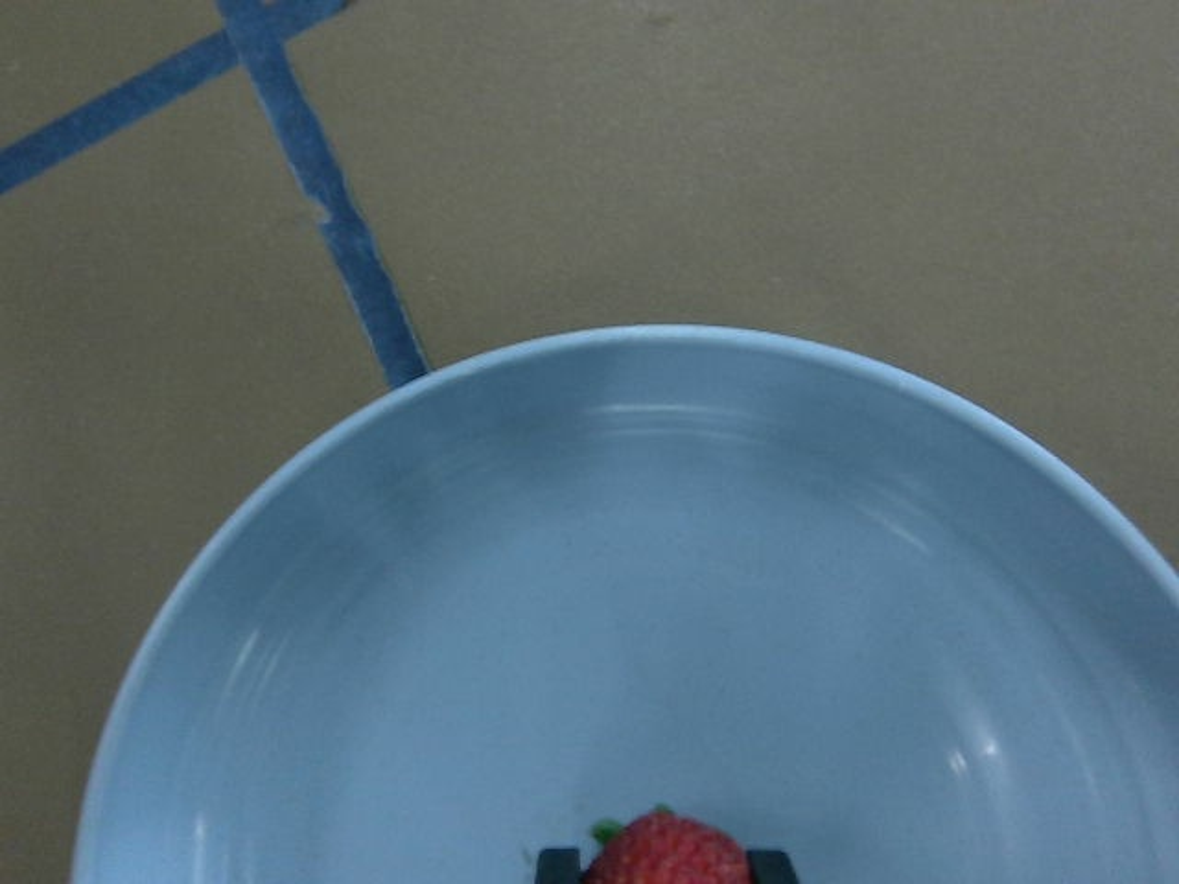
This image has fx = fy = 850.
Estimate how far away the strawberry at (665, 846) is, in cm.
13.8
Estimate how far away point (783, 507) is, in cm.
16.0
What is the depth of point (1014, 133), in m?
0.167
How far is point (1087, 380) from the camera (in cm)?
16.1
